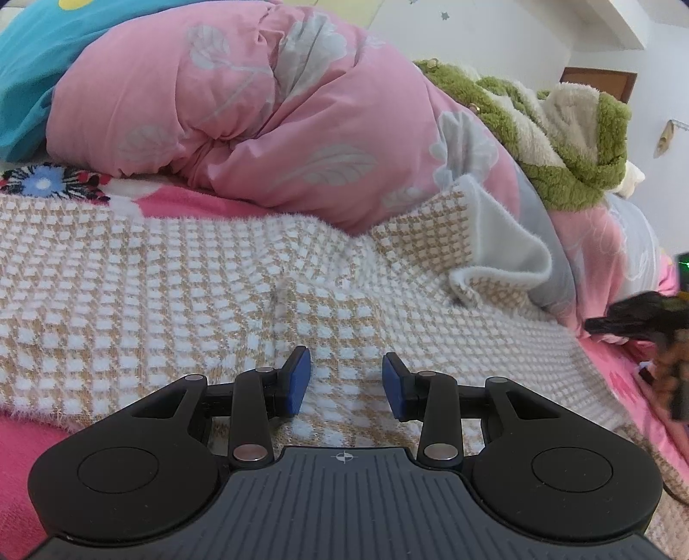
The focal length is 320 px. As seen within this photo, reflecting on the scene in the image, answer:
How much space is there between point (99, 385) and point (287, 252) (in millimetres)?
149

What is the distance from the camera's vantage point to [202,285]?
0.169 m

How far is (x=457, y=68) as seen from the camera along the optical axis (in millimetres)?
368

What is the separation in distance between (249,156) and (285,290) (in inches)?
5.45

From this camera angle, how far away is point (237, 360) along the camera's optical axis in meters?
0.138

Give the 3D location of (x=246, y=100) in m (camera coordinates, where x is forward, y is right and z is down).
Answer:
(0.231, -0.083, -0.153)

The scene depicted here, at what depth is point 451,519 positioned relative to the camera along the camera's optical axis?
42mm

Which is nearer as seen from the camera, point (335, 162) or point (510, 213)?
point (335, 162)

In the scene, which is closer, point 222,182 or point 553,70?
point 222,182

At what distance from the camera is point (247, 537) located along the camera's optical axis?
0.039 m

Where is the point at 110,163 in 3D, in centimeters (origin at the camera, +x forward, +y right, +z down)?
(20.1, -19.3, -9.8)

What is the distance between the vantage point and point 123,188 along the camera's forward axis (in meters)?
0.218

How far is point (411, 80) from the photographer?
0.882 feet

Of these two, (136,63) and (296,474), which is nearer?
(296,474)

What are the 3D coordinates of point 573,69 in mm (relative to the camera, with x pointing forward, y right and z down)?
(1708, 1903, -1776)

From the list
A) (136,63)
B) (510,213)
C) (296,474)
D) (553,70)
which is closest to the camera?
(296,474)

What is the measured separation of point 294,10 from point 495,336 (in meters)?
0.378

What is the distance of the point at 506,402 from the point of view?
8.0cm

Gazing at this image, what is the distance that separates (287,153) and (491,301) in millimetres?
261

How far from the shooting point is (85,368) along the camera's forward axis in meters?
0.093

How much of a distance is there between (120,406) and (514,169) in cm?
39.0

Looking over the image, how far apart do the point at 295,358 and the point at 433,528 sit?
0.089 meters

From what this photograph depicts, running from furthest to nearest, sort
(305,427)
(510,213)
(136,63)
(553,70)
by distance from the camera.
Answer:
1. (553,70)
2. (510,213)
3. (136,63)
4. (305,427)
